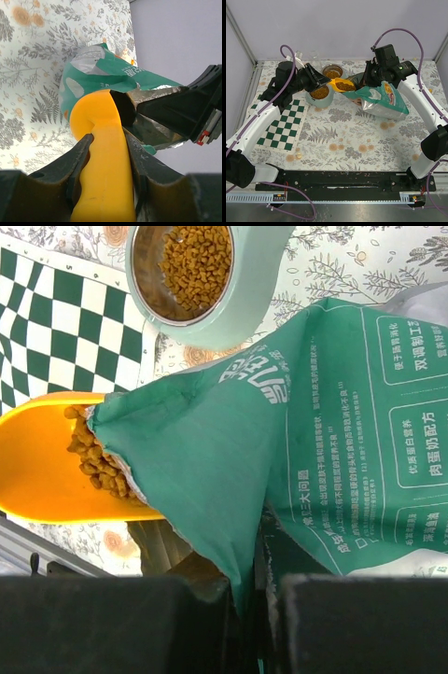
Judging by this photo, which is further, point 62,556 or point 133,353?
point 62,556

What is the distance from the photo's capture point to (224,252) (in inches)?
14.99

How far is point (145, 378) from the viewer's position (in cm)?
49.4

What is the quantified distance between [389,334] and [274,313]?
0.828ft

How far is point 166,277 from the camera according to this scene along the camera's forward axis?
0.422 meters

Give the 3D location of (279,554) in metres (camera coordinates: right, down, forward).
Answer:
(0.013, 0.023, 0.090)

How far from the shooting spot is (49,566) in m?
0.671

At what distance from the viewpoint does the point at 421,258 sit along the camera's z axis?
31.6cm

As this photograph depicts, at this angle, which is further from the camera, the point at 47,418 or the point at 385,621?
the point at 47,418

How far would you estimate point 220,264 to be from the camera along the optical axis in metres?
0.387

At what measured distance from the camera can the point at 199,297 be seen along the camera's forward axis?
0.409 m

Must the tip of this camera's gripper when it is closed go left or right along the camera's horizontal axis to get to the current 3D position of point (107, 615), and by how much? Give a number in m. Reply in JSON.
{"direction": "left", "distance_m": 0.020}

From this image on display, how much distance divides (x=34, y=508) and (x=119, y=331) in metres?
0.361

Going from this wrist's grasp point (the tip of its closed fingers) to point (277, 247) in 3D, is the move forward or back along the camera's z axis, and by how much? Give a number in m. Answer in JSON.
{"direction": "forward", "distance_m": 0.220}

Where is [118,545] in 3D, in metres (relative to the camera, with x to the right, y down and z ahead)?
(-0.149, 0.137, 0.586)

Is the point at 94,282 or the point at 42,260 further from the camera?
the point at 42,260

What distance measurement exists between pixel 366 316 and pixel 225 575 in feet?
0.414

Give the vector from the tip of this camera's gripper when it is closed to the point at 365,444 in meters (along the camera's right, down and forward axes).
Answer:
(0.044, -0.022, 0.005)

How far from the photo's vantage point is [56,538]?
0.665 meters

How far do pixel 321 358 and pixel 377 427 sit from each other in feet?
0.115

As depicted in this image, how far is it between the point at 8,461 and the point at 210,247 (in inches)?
11.67

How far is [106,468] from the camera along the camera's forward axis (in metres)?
0.191

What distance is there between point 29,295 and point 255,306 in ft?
1.129

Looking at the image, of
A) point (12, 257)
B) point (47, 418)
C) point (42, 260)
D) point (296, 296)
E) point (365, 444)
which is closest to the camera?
point (365, 444)

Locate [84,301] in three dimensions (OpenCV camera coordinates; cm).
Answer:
(-17.4, -18.6, 52.3)

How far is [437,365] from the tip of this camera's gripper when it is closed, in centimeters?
9.0

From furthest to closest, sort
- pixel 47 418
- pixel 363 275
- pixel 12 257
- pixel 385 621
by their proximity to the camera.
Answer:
pixel 12 257 > pixel 363 275 > pixel 47 418 > pixel 385 621
